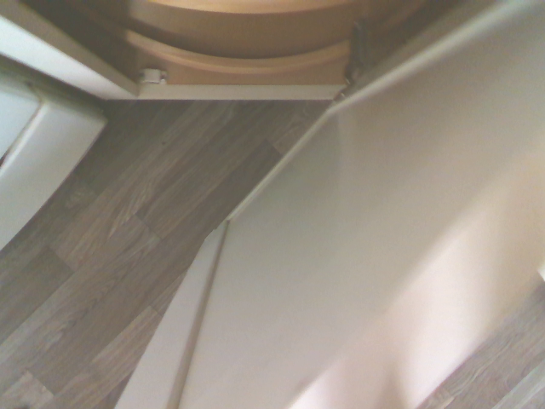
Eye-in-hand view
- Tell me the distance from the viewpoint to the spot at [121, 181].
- 86.8cm
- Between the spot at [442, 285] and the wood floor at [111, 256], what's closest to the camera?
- The spot at [442, 285]
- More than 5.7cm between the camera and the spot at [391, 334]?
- Yep
